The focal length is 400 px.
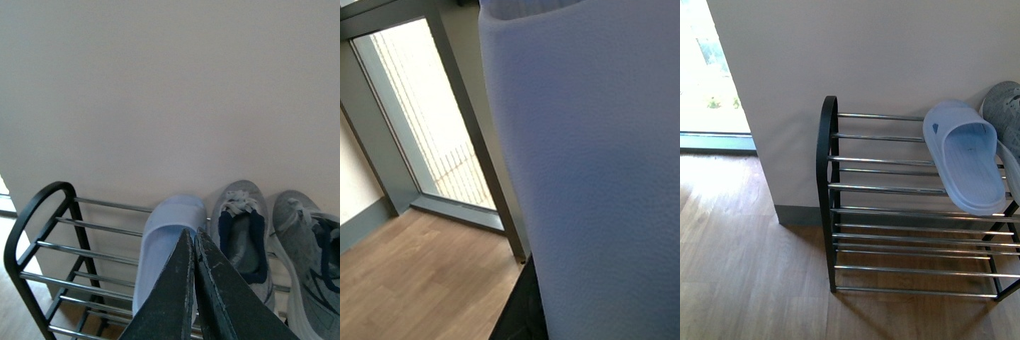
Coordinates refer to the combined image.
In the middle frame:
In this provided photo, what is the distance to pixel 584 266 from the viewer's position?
0.228 ft

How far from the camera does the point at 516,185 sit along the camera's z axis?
0.259 feet

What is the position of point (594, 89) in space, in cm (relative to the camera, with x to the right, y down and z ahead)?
(1.4, -1.4, 6.8)

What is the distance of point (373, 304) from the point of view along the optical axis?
1.147 m

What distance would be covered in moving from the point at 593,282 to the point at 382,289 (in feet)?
4.061

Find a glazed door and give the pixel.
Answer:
(427, 121)

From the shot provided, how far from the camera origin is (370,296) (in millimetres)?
1187

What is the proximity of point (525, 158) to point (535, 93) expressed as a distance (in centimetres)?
1.2

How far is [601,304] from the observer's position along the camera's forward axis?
0.069 m

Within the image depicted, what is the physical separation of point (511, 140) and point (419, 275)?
46.69 inches

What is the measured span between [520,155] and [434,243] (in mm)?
1308

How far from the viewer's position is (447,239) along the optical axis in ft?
4.410

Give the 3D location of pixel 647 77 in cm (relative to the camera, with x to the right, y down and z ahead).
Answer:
(2.3, -1.5, 6.6)

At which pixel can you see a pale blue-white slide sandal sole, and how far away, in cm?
(678,181), 6.4 cm

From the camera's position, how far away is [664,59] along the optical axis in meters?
0.065

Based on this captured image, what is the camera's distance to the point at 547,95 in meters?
0.071
